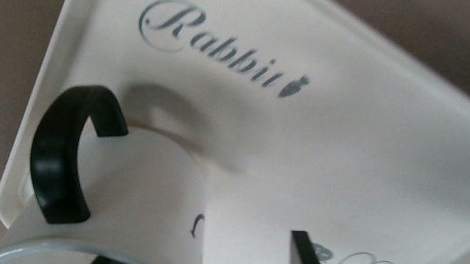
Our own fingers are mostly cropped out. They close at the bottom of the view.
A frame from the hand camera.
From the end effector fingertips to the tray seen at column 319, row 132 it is 8.8 centimeters.
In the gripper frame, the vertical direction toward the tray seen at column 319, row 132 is up.
